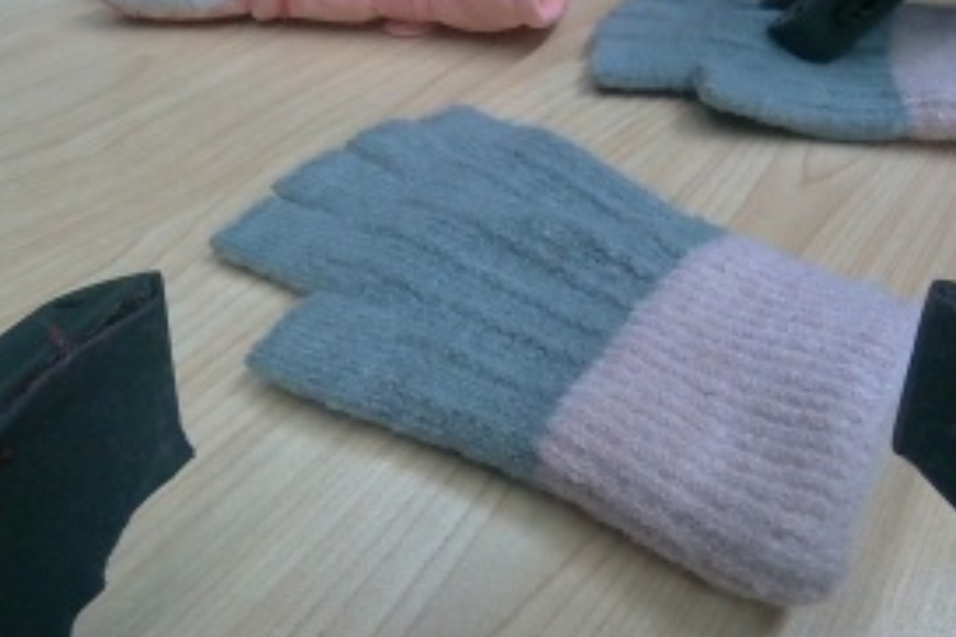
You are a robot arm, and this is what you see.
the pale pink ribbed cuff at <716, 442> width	0.051 m
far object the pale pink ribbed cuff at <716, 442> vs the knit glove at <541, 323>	the knit glove
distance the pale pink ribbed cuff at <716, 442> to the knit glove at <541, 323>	0.045 m
